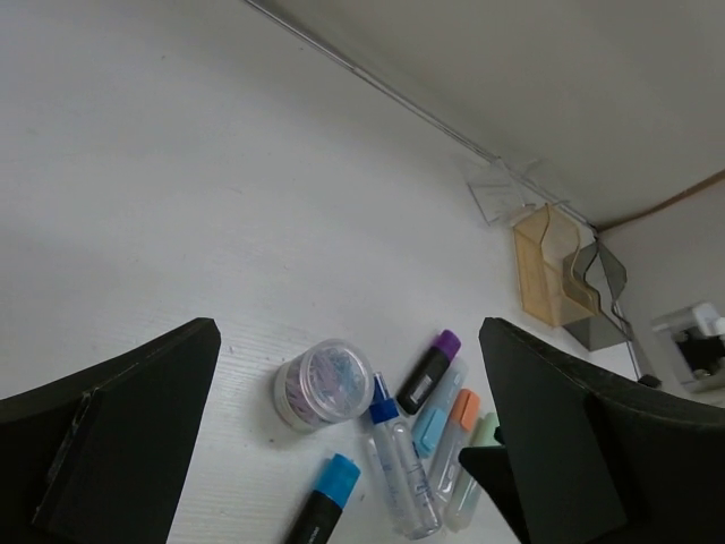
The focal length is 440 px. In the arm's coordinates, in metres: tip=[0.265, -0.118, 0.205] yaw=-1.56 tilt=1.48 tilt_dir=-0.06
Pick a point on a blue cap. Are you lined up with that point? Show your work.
Blue cap: at (338, 478)
Going straight down, the gripper lands at: (177, 438)
Gap right in the image: about 0.115 m
Gap up in the image: about -0.016 m
Image right, in the arm's axes = (cos(yaw), sin(yaw)) = (cos(-1.56), sin(-1.56)) = (0.011, -1.000)
Image up, in the arm's axes = (-sin(yaw), cos(yaw)) = (1.000, 0.011)
Move = gap right * image right + gap up * image up = 0.115 * (0.011, -1.000) + (-0.016) * (1.000, 0.011) = (-0.015, -0.115) m
Goal = tip + move = (0.265, -0.118) + (-0.015, -0.115) = (0.250, -0.233) m
Distance to move = sqrt((-0.015)^2 + (-0.115)^2) = 0.116 m
Lined up (within 0.02 m)? 0.116 >= 0.02, so no
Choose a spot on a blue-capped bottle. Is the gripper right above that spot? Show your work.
Blue-capped bottle: at (416, 518)
Going straight down, the gripper lands at: (177, 438)
Gap right in the image: about 0.193 m
Gap up in the image: about -0.039 m
Image right, in the arm's axes = (cos(yaw), sin(yaw)) = (cos(-1.56), sin(-1.56)) = (0.011, -1.000)
Image up, in the arm's axes = (-sin(yaw), cos(yaw)) = (1.000, 0.011)
Move = gap right * image right + gap up * image up = 0.193 * (0.011, -1.000) + (-0.039) * (1.000, 0.011) = (-0.037, -0.193) m
Goal = tip + move = (0.265, -0.118) + (-0.037, -0.193) = (0.228, -0.311) m
Distance to move = sqrt((-0.037)^2 + (-0.193)^2) = 0.197 m
Lined up (within 0.02 m)? 0.197 >= 0.02, so no
